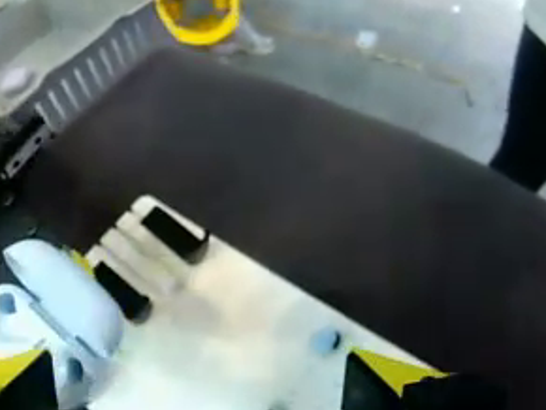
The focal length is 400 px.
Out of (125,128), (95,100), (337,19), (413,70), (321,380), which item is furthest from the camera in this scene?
(337,19)

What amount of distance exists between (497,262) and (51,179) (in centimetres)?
42.0

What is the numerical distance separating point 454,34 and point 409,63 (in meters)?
0.38

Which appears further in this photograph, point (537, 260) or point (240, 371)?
point (537, 260)

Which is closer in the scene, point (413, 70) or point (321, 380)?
point (321, 380)

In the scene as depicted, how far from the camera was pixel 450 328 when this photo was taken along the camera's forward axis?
24.4cm

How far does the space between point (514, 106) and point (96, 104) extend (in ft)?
2.10

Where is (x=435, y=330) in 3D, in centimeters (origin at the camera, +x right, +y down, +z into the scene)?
(11.2, 8.3, 24.5)

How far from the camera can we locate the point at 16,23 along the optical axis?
0.55 meters

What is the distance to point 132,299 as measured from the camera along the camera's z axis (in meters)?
0.26

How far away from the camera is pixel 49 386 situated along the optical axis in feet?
0.31

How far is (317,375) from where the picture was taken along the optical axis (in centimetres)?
23.3

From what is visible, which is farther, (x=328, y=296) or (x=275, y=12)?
(x=275, y=12)

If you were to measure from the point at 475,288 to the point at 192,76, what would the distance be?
0.36 m

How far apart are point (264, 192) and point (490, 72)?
62.27 inches

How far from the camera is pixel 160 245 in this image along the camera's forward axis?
0.995ft

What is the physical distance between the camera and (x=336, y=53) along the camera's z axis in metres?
1.62

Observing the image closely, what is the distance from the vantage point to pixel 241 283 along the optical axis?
0.28 meters

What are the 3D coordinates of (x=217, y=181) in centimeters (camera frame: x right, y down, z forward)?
(-4.7, -2.0, 34.0)

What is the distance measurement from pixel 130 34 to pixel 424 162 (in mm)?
361

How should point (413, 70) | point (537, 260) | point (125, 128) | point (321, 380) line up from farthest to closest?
point (413, 70) > point (125, 128) > point (537, 260) > point (321, 380)

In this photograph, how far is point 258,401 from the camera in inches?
8.95

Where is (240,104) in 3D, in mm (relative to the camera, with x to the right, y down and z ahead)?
(-32, -102, 395)
